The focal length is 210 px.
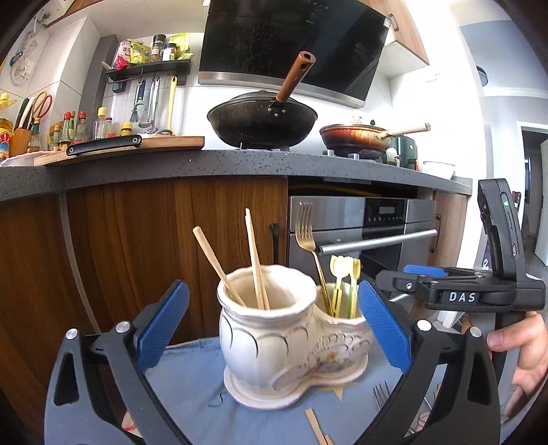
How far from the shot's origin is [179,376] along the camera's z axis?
195mm

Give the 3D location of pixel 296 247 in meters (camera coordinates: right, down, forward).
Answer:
(0.054, 0.047, 0.441)

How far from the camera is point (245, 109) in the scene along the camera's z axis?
0.497m

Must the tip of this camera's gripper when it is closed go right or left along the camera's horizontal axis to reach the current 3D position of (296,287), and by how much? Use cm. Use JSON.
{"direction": "right", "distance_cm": 2.3}

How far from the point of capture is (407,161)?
97.0cm

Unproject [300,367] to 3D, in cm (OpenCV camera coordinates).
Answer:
(2.5, 12.5, 15.3)

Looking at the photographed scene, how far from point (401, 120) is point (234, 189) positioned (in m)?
1.317

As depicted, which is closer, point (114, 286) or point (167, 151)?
point (167, 151)

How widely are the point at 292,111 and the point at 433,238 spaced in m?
0.684

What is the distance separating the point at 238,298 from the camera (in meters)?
0.178

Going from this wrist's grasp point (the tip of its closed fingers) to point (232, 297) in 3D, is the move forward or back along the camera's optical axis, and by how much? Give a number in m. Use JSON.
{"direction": "forward", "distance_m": 0.044}

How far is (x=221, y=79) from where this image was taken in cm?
74.8

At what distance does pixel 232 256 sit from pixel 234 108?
390 mm

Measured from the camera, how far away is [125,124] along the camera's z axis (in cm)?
65.3

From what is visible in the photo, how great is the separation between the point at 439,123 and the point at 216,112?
117.6 cm

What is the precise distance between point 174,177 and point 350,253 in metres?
0.422

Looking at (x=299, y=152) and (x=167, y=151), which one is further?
(x=299, y=152)

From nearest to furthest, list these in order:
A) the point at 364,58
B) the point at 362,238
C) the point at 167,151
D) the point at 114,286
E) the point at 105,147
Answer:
the point at 105,147 < the point at 167,151 < the point at 114,286 < the point at 362,238 < the point at 364,58

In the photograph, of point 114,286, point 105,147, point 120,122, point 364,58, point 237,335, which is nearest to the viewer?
point 237,335

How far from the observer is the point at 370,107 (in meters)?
1.067

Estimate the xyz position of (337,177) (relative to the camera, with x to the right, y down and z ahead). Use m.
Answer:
(0.135, -0.096, 0.407)

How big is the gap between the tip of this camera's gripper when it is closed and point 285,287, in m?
0.075

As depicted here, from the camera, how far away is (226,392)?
0.185 meters

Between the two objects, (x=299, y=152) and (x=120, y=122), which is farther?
(x=299, y=152)

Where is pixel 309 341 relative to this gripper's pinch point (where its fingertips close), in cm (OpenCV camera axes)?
(3.2, 6.4, 2.7)

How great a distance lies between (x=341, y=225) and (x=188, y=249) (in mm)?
333

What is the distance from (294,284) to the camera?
0.634 feet
